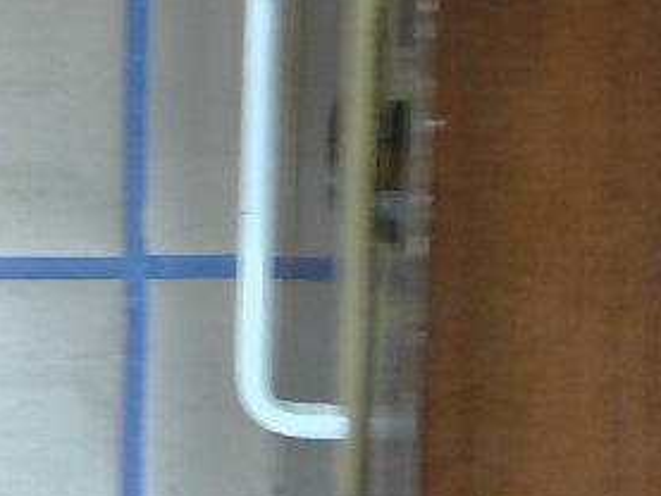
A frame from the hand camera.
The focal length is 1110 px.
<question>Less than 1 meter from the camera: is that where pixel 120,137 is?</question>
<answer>yes</answer>
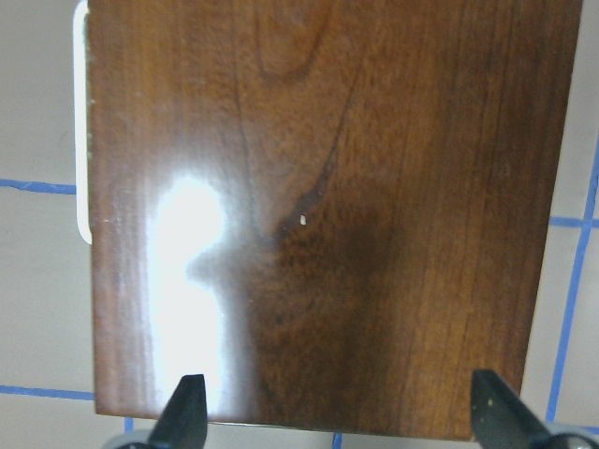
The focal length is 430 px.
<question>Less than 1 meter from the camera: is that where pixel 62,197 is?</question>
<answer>yes</answer>
